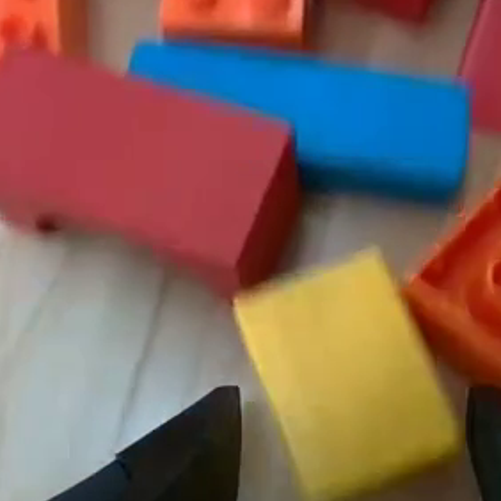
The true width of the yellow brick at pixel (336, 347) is 2.9 cm.
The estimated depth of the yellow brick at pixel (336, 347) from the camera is 10.3 cm.
